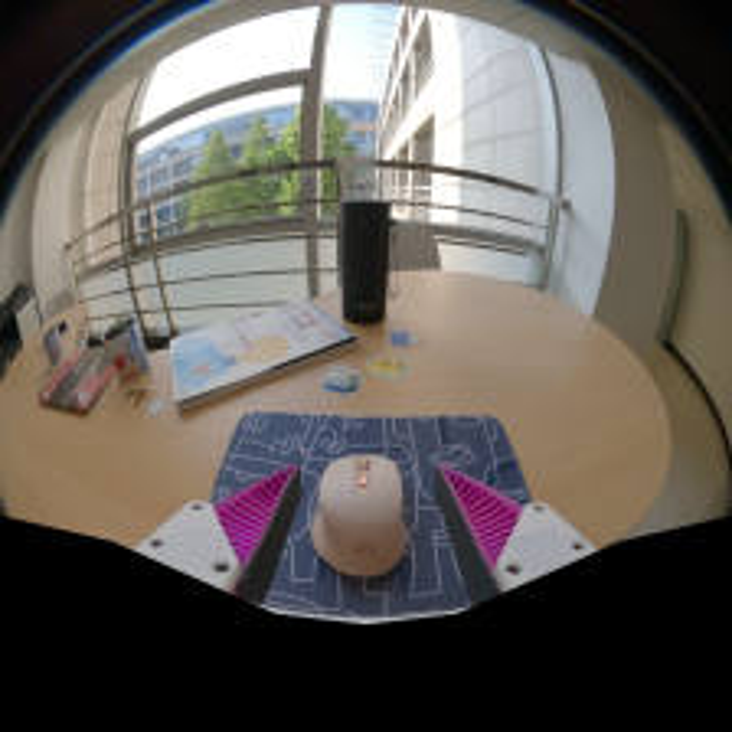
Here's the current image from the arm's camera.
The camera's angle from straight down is 55 deg.
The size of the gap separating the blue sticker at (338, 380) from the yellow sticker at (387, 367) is 0.024 m.
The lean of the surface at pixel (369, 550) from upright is 40 deg.
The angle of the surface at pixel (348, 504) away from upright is 83 deg.
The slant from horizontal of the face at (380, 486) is 16 deg.
